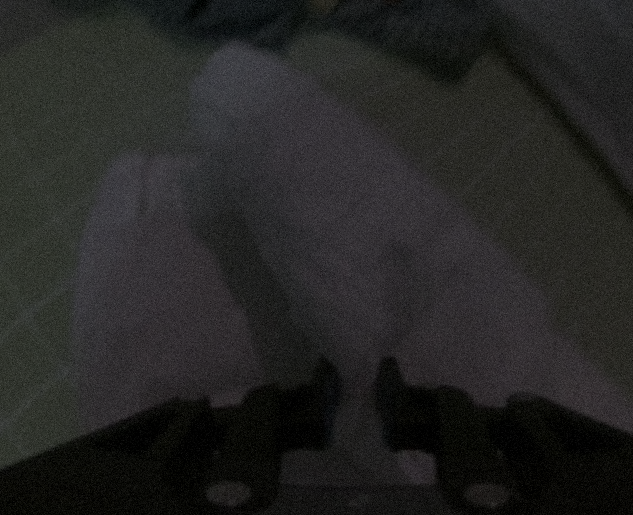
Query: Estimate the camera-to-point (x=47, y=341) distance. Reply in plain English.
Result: Looks like 0.202m.
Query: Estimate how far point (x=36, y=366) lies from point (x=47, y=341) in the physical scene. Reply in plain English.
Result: Roughly 0.015m.
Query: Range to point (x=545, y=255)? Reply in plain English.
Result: Somewhere near 0.345m.
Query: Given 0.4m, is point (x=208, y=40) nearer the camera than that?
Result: Yes
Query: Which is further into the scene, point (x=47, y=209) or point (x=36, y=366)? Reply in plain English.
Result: Point (x=47, y=209) is the farther one.
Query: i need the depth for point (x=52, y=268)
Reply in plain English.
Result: Maybe 0.219m.
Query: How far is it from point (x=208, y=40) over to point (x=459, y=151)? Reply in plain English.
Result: roughly 0.230m
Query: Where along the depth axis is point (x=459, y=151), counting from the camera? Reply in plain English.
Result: Around 0.361m.
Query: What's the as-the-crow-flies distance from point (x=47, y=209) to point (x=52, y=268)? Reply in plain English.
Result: Straight line: 0.039m.
